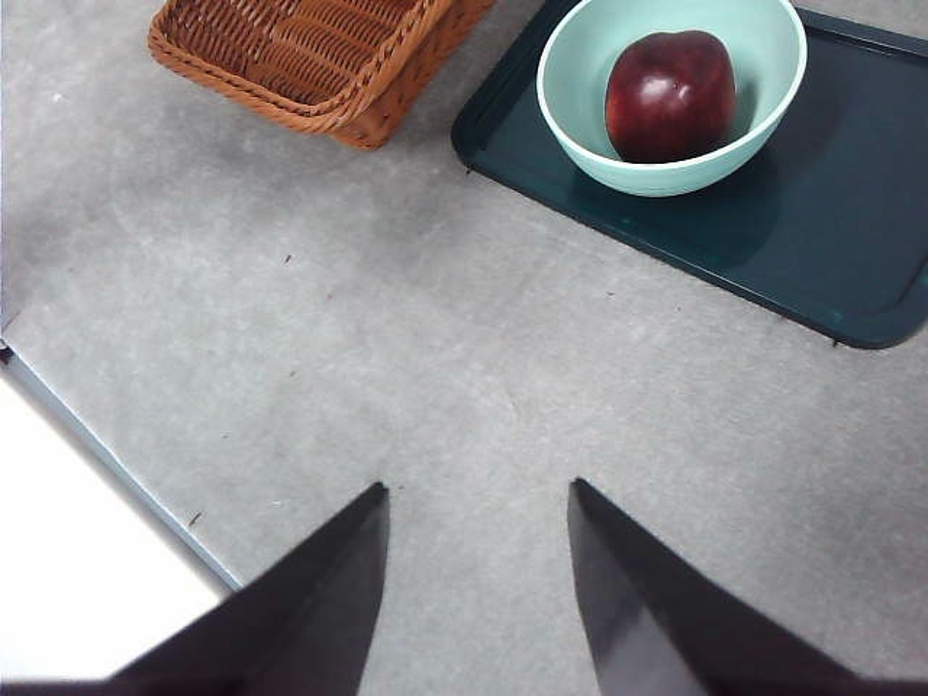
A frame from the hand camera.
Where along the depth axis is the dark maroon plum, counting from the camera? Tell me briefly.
0.30 meters, roughly.
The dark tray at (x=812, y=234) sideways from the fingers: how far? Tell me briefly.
0.16 meters right, approximately.
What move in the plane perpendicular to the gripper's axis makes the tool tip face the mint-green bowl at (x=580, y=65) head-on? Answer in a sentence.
Adjust 0.05 meters right and 0.08 meters up.
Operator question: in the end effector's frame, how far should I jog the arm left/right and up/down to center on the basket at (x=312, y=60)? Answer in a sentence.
Move 0.11 meters left and 0.09 meters up.
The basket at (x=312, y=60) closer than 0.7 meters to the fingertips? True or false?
true
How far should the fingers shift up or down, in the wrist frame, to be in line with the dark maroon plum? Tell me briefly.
Target offset 0.07 meters up.
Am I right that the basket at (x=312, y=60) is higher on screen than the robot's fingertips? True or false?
True.
